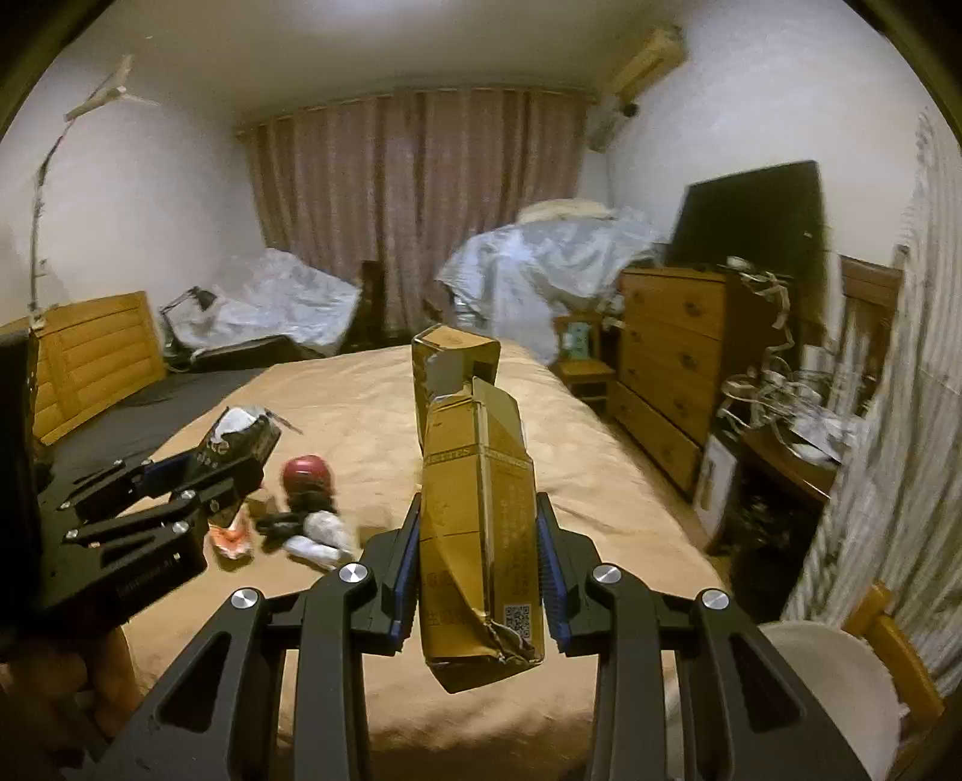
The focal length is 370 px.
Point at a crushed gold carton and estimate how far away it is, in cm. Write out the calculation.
Position in the image: (475, 511)
Edge pixels: (419, 538), (538, 531)
Apparent span = sqrt((538 - 419)^2 + (538 - 531)^2) = 119 px
True span: about 3.4 cm
Distance = focal length * true span / apparent span = 370 * 3.4 / 119 = 10.6 cm
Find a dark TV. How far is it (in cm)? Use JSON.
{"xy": [752, 217], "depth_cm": 108.1}
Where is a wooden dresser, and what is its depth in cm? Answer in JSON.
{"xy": [674, 367], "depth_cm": 137.3}
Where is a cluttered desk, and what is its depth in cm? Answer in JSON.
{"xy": [788, 457], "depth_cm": 75.3}
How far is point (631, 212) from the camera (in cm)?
210.2
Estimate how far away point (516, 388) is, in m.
0.959
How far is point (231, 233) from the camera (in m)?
2.185
